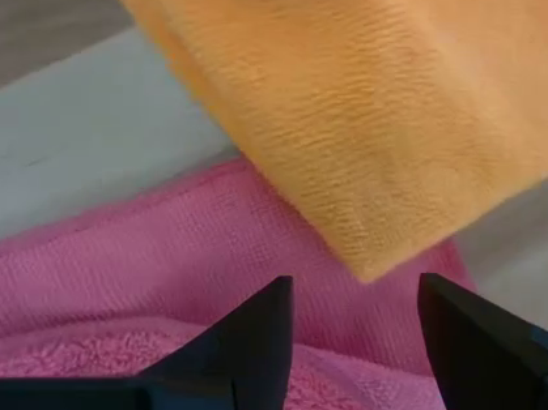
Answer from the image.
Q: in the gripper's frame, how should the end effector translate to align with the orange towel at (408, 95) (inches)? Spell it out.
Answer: Right one inch / up two inches
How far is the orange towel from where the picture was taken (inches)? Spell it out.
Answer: Five inches
